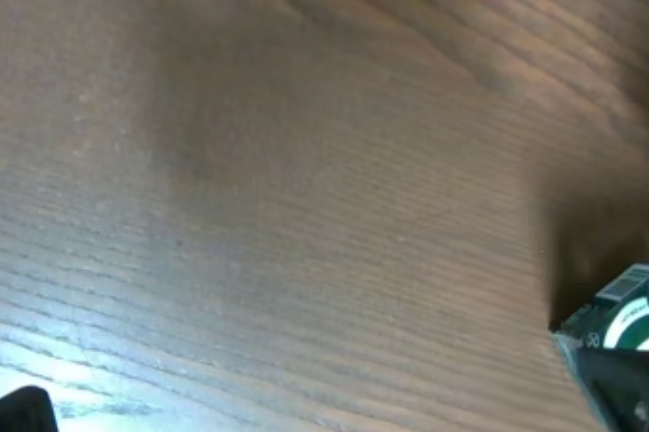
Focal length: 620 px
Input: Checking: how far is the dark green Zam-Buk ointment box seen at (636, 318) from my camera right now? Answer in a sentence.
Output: The dark green Zam-Buk ointment box seen at (636, 318) is at a depth of 0.290 m.
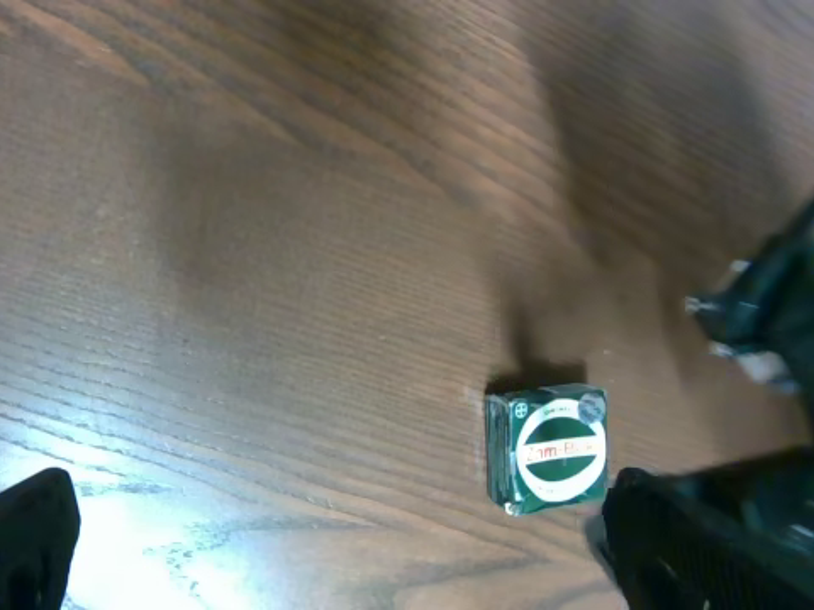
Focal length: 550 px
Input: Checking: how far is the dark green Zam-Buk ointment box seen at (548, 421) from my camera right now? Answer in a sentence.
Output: The dark green Zam-Buk ointment box is at a depth of 0.290 m.
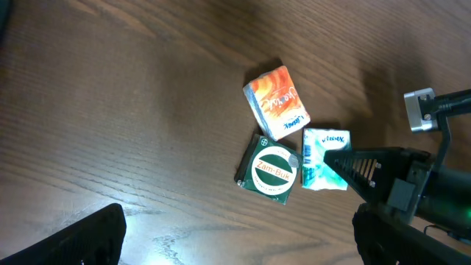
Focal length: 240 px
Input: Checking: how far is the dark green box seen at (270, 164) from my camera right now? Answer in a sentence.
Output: The dark green box is at a depth of 0.273 m.
